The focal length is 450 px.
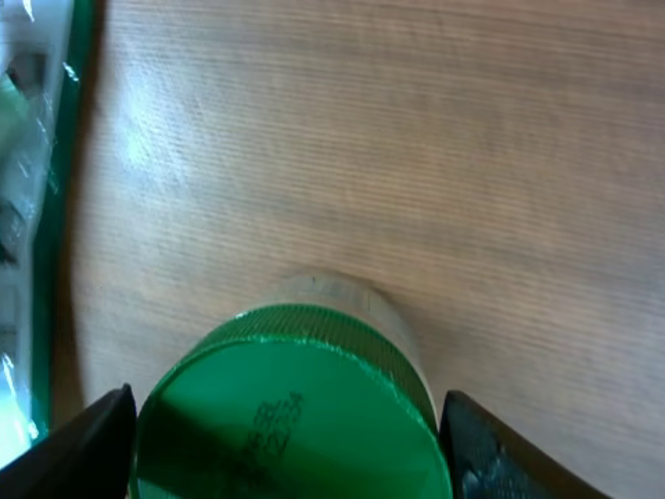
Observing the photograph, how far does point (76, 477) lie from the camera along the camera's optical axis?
65 millimetres

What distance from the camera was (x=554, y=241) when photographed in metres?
0.161

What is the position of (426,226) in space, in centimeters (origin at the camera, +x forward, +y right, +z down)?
(16.3, 3.3, -0.8)

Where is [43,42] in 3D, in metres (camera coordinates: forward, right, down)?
(0.155, -0.107, -0.077)

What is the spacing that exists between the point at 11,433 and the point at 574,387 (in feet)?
0.700

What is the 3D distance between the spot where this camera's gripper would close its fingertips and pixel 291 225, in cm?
8.5

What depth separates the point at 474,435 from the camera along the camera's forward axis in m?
0.080

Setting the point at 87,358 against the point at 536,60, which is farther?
the point at 87,358

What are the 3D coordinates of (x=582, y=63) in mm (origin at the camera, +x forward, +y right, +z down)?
(155, 82, -61)

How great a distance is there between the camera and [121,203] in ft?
0.562

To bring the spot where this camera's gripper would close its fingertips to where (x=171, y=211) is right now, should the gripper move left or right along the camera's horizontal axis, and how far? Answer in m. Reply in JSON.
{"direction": "left", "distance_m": 0.053}

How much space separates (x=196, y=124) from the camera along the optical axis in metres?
0.166

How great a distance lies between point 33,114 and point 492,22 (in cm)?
16.5

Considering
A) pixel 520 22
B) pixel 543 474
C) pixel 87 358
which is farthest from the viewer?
pixel 87 358

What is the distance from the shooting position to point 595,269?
0.160 meters

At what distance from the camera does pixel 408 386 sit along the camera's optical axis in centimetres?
8.7

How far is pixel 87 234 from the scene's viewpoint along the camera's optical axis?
17.3cm

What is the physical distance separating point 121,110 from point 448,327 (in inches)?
5.87

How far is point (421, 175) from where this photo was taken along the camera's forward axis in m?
0.162

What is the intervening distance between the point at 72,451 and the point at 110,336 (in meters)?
0.124

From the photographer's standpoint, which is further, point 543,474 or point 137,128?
point 137,128

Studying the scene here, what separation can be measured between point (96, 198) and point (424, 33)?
138 mm

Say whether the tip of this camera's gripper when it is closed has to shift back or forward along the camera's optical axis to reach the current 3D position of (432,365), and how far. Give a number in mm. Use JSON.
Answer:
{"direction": "forward", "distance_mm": 73}

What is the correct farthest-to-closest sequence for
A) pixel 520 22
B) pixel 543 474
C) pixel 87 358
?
pixel 87 358, pixel 520 22, pixel 543 474

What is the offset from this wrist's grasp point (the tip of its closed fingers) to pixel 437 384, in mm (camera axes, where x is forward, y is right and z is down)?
(73, 47, 14)

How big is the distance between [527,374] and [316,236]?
89mm

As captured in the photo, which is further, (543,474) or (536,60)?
(536,60)
